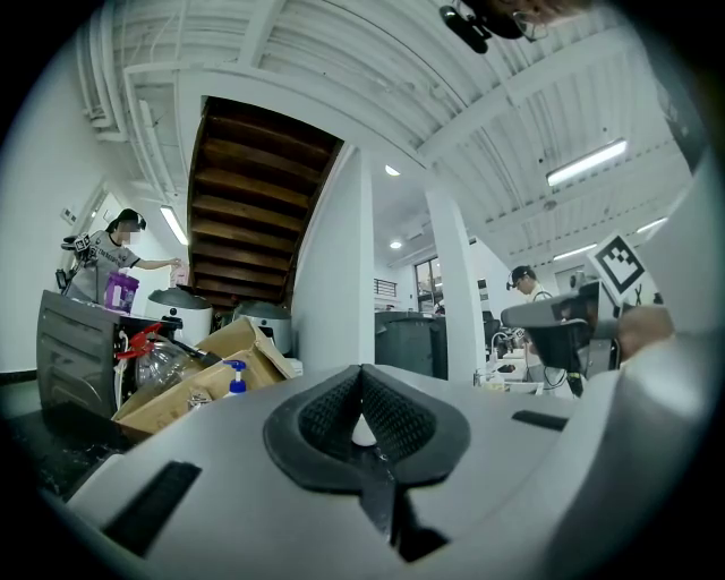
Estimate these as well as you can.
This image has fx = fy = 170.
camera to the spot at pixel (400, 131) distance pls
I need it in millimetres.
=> approx. 1277 millimetres
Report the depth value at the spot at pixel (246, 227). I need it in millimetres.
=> approx. 1592 millimetres
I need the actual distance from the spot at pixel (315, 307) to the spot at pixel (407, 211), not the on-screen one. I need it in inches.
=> approx. 182.4 inches
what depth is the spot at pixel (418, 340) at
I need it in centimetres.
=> approx. 111.3 centimetres
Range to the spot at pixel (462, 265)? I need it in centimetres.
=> approx. 125.7 centimetres
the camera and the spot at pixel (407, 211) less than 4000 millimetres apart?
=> no
